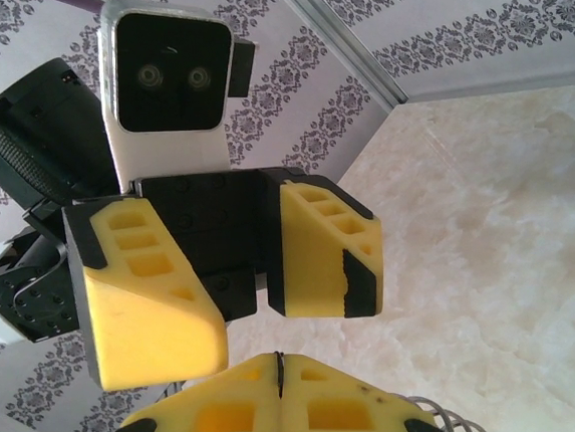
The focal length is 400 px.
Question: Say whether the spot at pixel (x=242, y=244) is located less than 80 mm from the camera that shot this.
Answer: no

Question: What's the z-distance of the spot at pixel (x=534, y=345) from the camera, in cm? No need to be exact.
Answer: Close to 33 cm.

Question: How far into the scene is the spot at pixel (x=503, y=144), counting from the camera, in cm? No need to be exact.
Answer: 50 cm or so.

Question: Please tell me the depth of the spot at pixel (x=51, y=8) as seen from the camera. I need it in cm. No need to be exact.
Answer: I'd say 62 cm.

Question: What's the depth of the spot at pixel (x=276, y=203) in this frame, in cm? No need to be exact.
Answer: It's about 16 cm away.

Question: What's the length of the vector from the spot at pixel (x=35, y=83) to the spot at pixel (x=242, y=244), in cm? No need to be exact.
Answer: About 13 cm, straight-line.

